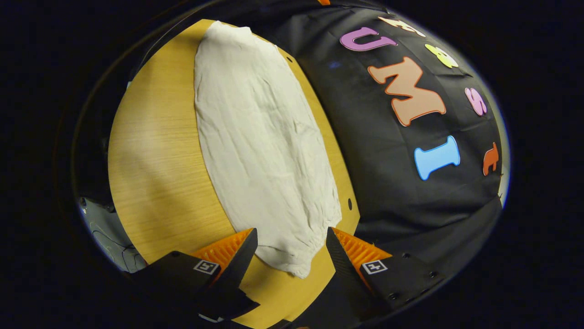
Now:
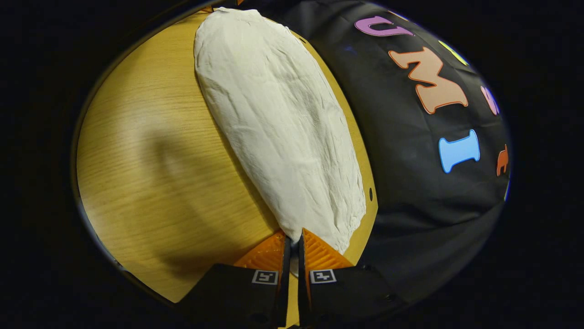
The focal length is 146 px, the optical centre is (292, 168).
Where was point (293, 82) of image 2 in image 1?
[273, 111]
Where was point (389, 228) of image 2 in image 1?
[374, 234]
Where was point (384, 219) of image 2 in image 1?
[367, 227]
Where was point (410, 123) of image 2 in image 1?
[386, 136]
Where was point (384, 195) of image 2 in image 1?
[365, 205]
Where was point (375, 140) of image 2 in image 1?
[353, 155]
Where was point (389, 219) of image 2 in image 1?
[372, 226]
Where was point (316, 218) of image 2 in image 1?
[290, 218]
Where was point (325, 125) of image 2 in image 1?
[297, 148]
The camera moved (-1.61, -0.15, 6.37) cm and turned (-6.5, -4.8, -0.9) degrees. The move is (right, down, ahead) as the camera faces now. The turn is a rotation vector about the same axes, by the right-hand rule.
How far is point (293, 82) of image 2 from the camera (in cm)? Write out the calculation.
Same point in image 1: (273, 111)
Lens distortion: too large to triangulate
Depth by eye ~ 19.1 cm
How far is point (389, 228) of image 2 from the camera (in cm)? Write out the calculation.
Same point in image 1: (374, 234)
Lens distortion: too large to triangulate
Depth by eye ~ 59.3 cm
